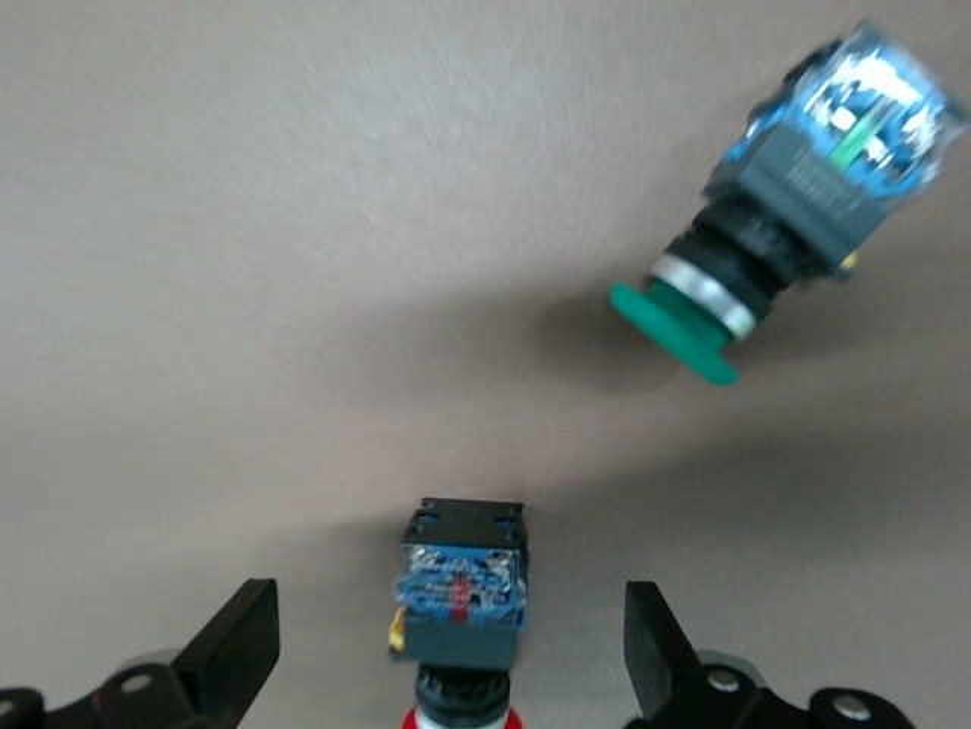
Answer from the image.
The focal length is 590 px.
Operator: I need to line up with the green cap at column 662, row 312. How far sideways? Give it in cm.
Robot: right by 5.1
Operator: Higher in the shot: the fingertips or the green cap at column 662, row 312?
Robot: the green cap at column 662, row 312
